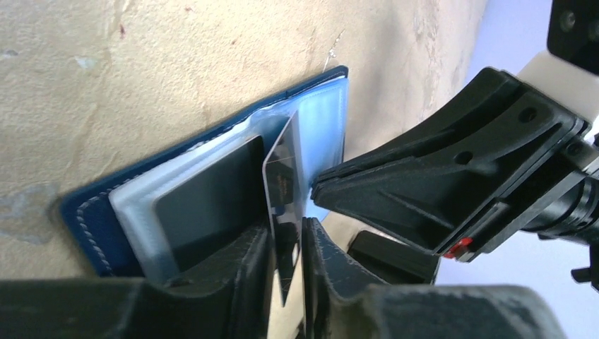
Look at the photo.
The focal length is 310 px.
Q: From where this photo was taken, how far away is the card holder at pixel (317, 98) (centimetres)? Digits only.
A: 16.6
Q: In which lateral direction, left or right, does the card holder at pixel (317, 98) sit relative to the gripper?
A: right
